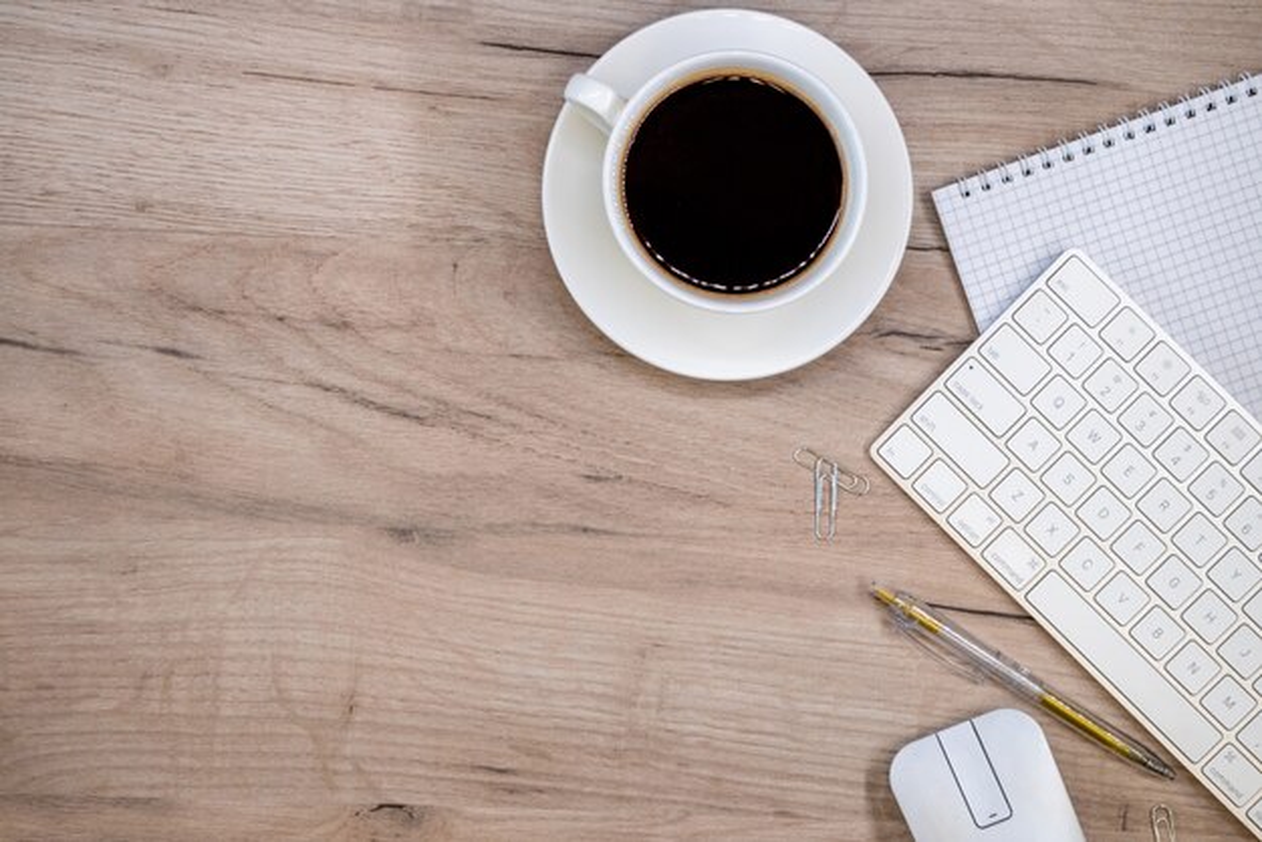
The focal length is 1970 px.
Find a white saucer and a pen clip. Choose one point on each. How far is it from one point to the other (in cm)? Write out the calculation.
White saucer: pixel (696, 325), depth ≈ 74.3 cm
Pen clip: pixel (938, 651), depth ≈ 75.6 cm
Gap across the image ≈ 15.6 cm
Depth gap = 75.6 - 74.3 = 1.3 cm
Straight-line distance = √(gap across the image² + depth gap²) = √(15.6² + 1.3²) = 15.7 cm
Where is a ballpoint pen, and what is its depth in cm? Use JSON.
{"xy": [1013, 677], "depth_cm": 75.2}
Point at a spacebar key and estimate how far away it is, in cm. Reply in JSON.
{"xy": [1123, 667], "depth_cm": 74.7}
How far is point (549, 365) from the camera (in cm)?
76.0
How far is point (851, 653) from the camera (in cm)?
75.8
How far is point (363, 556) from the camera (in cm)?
76.2
